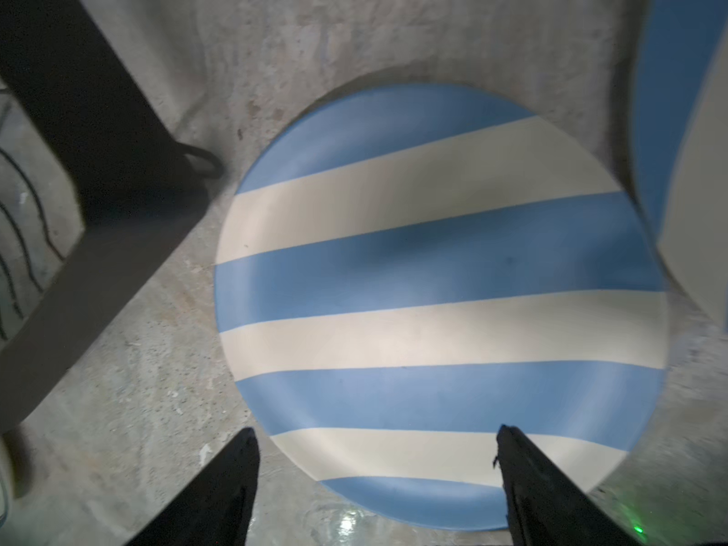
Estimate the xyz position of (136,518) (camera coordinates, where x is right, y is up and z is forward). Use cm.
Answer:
(-19.9, -20.1, 27.6)

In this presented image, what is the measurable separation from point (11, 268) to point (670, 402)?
40.7cm

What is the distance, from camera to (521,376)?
141mm

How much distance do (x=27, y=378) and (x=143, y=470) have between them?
126 mm

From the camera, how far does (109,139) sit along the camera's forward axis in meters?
0.11

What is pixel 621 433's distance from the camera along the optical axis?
0.13 meters

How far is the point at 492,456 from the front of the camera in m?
0.16

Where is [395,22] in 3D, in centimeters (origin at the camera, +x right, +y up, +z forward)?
(1.3, 9.3, 12.0)

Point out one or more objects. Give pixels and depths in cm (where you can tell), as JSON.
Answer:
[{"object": "desk", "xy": [139, 402], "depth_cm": 23.2}, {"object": "striped plate", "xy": [443, 284], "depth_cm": 14.1}, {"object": "rack", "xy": [69, 141]}]

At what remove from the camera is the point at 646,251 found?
11.3 centimetres

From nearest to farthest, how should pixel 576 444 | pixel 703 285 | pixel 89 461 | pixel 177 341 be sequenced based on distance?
pixel 703 285, pixel 576 444, pixel 177 341, pixel 89 461

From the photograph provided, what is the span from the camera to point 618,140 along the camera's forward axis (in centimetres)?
10.9

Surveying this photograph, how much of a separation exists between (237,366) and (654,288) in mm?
204

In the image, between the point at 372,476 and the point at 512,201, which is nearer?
the point at 512,201

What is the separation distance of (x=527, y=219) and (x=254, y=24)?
5.57 inches

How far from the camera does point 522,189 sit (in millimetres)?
122

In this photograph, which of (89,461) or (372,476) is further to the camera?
(89,461)

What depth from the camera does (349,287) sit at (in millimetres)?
156
